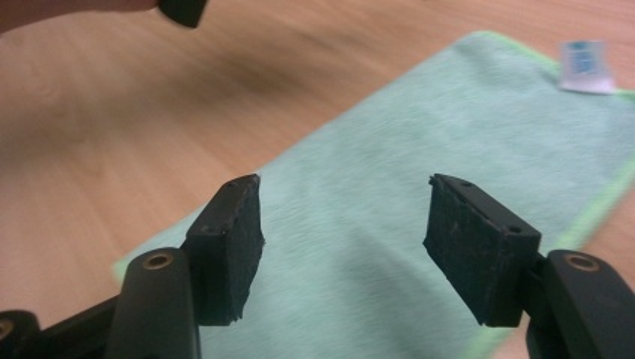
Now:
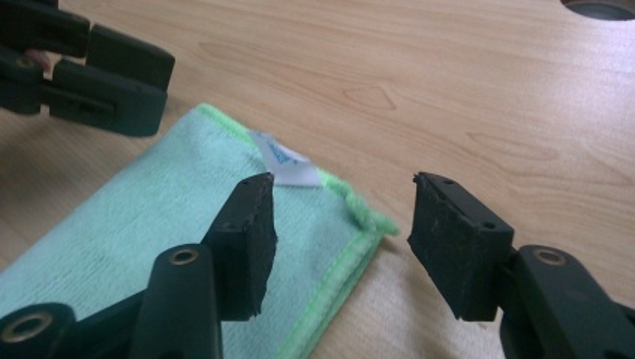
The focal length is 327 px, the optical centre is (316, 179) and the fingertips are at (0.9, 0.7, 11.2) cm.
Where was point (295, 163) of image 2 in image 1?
[595, 73]
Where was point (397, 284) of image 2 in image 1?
out of view
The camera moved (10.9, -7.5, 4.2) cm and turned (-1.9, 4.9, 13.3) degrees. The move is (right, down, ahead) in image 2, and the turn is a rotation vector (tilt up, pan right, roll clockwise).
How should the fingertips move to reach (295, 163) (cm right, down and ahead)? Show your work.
Same point in image 1: (595, 73)
Lens distortion: small
With the camera's turn undone = (595, 73) rotated by (1.9, -4.9, -13.3) degrees = (523, 12)
Parallax in x = 523 - 295 = 228 px
Pixels from centre = 523 - 316 = 207 px
Depth = (focal length × move right - pixels from centre × move ahead) / parallax = (327 × 10.9 - 207 × 4.2) / 228 = (3564.3 - 869.4) / 228 = 2694.9 / 228 = 11.8 cm
Right of the camera = (x - centre x) × depth / focal length = (295 - 316) × 11.8 / 327 = -0.8 cm
Down from the camera = (y - centre y) × depth / focal length = (163 - 179) × 11.8 / 327 = -0.6 cm
From the fingertips = (right, down, depth) - fingertips = (-0.8, -0.6, 11.8) - (0.9, 0.7, 11.2) = (-1.7, -1.3, 0.6) cm
If I closed now, would that point be between the fingertips? maybe
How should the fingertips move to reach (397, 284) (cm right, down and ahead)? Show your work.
Same point in image 1: out of view, so can't triangulate
Depth by eye ≈ 11.8 cm
Right of the camera = (x - centre x) × depth / focal length = (397 - 316) × 11.8 / 327 = 2.9 cm
Down from the camera = (y - centre y) × depth / focal length = (284 - 179) × 11.8 / 327 = 3.8 cm
From the fingertips = (right, down, depth) - fingertips = (2.9, 3.8, 11.8) - (0.9, 0.7, 11.2) = (2.0, 3.1, 0.6) cm
If I closed now, would that point be between the fingertips? no
